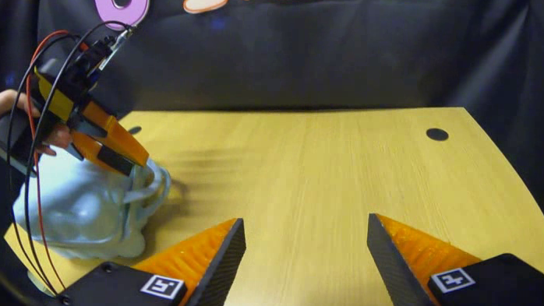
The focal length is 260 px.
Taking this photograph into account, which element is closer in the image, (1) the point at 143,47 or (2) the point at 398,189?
(2) the point at 398,189

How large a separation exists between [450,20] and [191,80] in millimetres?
742

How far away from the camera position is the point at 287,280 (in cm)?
30.7

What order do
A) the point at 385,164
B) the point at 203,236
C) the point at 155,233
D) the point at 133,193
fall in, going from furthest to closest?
the point at 385,164, the point at 155,233, the point at 133,193, the point at 203,236

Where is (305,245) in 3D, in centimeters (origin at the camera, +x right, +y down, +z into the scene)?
(4.6, 16.0, 35.2)

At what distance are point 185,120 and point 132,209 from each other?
1.440ft

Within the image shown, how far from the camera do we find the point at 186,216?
42.7 cm

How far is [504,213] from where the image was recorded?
281 millimetres

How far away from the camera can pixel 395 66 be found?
0.54 meters

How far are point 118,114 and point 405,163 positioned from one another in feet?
3.23

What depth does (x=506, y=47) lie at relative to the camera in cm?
41.1

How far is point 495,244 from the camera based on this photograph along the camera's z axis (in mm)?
247

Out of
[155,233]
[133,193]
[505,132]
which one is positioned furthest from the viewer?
[505,132]

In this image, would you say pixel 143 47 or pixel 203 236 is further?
pixel 143 47

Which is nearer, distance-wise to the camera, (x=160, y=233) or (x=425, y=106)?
(x=160, y=233)

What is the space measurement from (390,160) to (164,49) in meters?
0.67

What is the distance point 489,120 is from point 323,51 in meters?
0.59

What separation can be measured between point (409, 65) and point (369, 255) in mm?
516

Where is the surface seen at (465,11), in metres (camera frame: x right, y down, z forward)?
(0.483, -0.391, 0.389)

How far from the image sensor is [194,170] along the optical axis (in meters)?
0.53

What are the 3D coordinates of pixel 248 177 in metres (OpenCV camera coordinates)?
(-0.048, 0.056, 0.499)

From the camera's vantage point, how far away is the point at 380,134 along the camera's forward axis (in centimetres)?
54.8

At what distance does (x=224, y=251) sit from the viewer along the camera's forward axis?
0.380 feet
